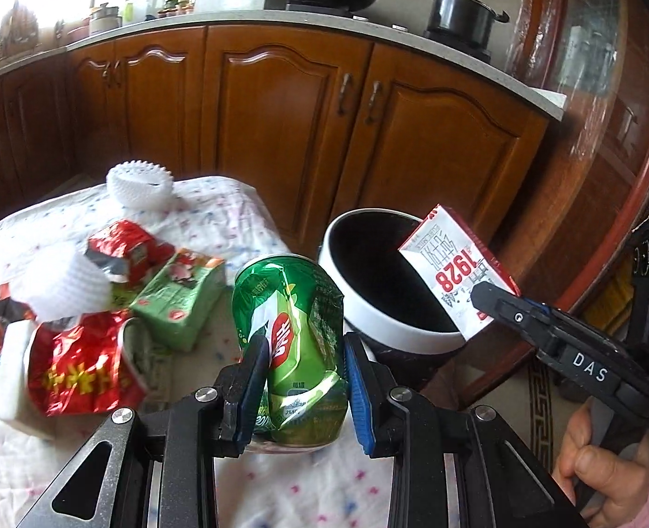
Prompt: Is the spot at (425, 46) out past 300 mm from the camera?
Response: Yes

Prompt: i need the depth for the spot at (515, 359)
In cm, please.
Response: About 45 cm

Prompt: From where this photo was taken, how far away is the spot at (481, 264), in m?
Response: About 0.17 m

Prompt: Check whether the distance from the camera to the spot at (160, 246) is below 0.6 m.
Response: Yes

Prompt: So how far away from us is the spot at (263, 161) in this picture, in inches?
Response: About 30 in

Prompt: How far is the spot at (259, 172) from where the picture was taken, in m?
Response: About 0.78 m

